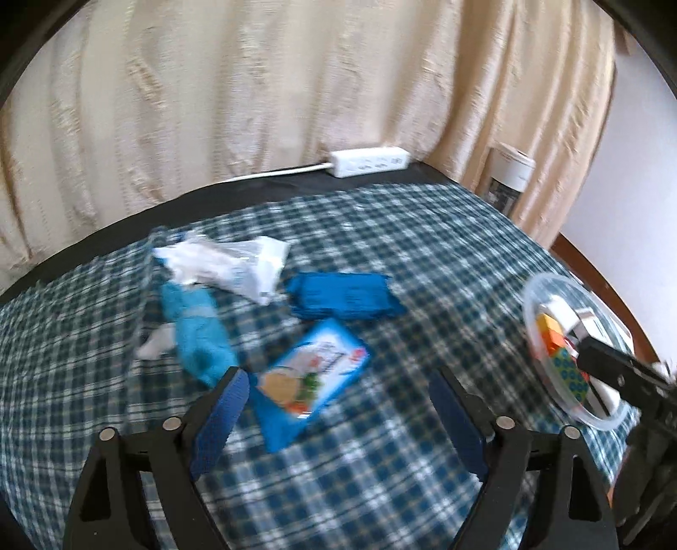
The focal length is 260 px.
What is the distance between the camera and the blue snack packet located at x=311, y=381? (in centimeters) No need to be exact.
17
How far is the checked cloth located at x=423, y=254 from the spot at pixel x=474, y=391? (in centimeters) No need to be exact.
18
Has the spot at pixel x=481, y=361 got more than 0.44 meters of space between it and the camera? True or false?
False
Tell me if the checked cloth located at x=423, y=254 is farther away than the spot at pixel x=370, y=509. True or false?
True
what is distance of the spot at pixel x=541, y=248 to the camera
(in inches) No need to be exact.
15
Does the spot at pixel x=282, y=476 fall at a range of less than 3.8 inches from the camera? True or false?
False
